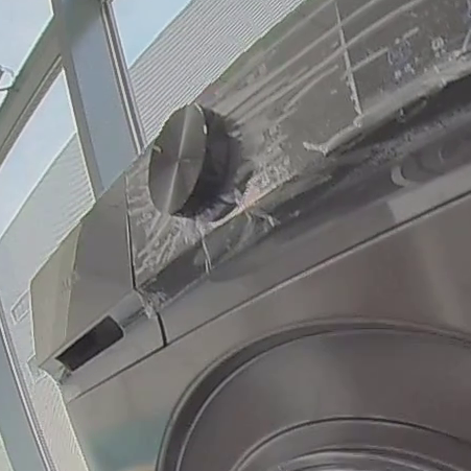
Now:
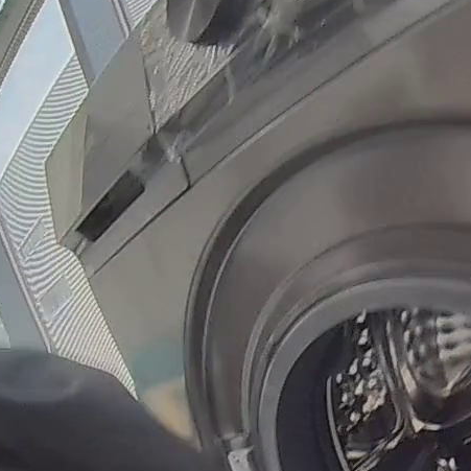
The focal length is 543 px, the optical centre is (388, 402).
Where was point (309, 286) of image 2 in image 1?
[276, 460]
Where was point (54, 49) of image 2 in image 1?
[59, 129]
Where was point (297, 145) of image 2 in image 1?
[268, 327]
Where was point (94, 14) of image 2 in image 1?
[100, 100]
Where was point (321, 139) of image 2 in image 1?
[291, 326]
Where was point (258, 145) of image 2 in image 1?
[231, 320]
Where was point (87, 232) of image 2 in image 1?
[67, 361]
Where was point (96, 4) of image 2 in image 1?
[103, 91]
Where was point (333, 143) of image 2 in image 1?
[303, 332]
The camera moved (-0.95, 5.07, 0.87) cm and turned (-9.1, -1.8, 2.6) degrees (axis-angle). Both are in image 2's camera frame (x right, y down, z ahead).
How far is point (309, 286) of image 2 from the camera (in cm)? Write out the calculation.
In image 1: (276, 460)
Lens distortion: small
With the camera's turn undone = (276, 460) rotated by (9.1, 1.8, -2.6) degrees = (295, 378)
Parallax in y = 378 − 286 = 92 px
Pixels from centre = 378 − 402 = -24 px
Depth = (focal length × move down − pixels from centre × move ahead) ÷ parallax = (543 × 5.07 − (-24) × 0.87) ÷ 92 = (2753.01 − (-20.88)) ÷ 92 = 2773.89 ÷ 92 = 30.2 cm
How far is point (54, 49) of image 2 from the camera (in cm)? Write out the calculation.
In image 1: (59, 129)
Lens distortion: too large to triangulate
Depth ≈ 142.0 cm
